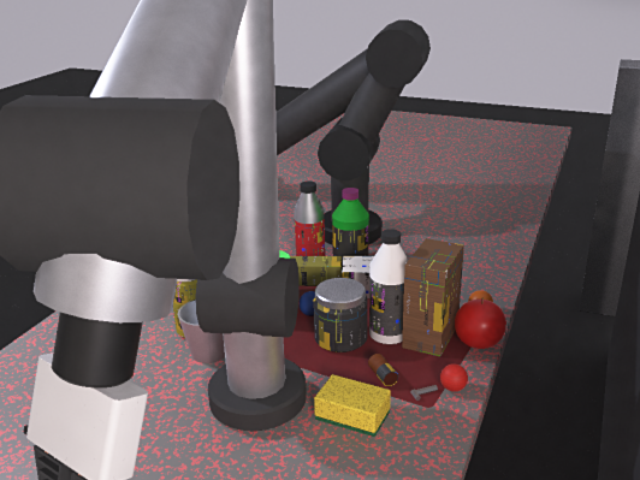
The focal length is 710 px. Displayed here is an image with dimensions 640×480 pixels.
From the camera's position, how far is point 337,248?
132.5cm

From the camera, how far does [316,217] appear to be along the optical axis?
1.314m

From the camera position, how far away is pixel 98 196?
373mm

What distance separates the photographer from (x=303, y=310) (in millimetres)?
1196

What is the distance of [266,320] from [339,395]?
16.0cm

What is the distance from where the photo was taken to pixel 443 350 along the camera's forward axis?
110.4 centimetres

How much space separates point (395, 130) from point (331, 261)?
96.7 centimetres

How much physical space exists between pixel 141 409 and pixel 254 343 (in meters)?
0.495

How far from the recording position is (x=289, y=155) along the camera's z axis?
1975 millimetres

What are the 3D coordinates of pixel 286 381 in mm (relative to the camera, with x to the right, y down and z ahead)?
(-47, 200, 993)

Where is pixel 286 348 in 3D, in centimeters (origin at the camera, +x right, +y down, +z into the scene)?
(-5.3, 17.3, 112.9)

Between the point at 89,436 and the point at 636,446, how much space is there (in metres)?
0.968

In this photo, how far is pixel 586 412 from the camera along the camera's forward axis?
2.168 meters

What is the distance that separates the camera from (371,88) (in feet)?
4.337

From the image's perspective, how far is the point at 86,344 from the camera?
41.5cm

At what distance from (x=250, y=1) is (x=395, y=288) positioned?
48.9 centimetres

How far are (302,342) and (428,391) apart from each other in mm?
233

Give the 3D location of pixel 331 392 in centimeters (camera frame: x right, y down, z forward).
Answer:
(1.6, 20.9, 96.2)
